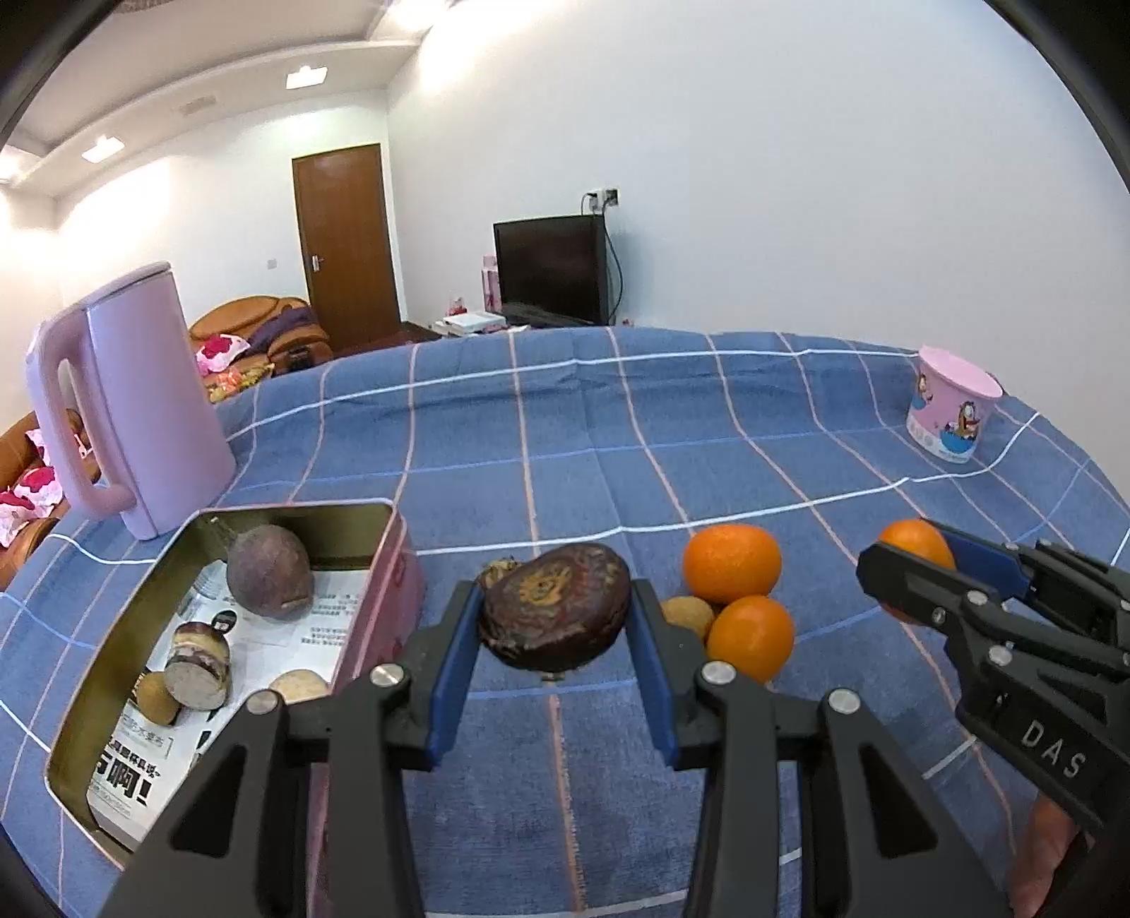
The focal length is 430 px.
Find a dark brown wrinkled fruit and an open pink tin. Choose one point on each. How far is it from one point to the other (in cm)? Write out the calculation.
Dark brown wrinkled fruit: pixel (556, 615), depth ≈ 9.8 cm
Open pink tin: pixel (385, 601), depth ≈ 15.9 cm
Gap in the image plane ≈ 6.9 cm
Depth gap = 15.9 - 9.8 = 6.1 cm
Distance = sqrt(gap in the image plane^2 + depth gap^2) = sqrt(6.9^2 + 6.1^2) = 9.2 cm
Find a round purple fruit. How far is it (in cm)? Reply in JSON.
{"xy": [270, 573], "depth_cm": 17.1}
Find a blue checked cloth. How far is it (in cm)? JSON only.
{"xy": [566, 438], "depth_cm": 32.7}
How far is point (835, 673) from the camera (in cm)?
14.7
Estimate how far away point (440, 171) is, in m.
2.41
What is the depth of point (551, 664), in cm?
9.5
